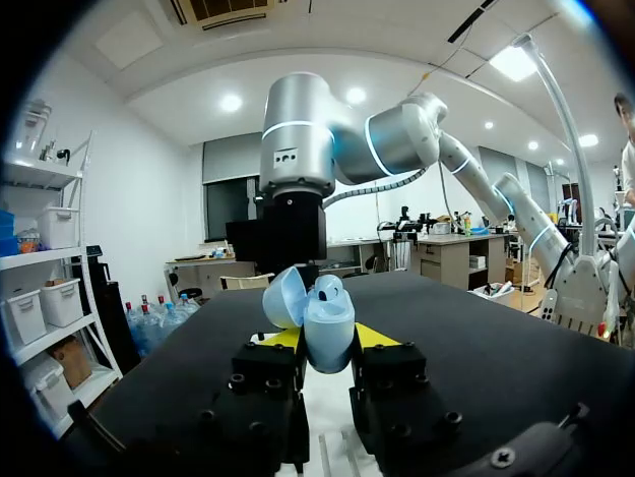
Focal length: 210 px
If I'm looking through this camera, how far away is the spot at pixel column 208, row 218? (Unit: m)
3.005 metres
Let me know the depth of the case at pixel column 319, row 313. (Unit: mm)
106 millimetres
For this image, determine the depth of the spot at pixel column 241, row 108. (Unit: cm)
215.0 centimetres
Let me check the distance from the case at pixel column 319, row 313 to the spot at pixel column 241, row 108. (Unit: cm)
277.8 centimetres
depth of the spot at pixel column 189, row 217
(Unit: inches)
111.4 inches
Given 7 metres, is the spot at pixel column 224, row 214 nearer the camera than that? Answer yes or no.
yes
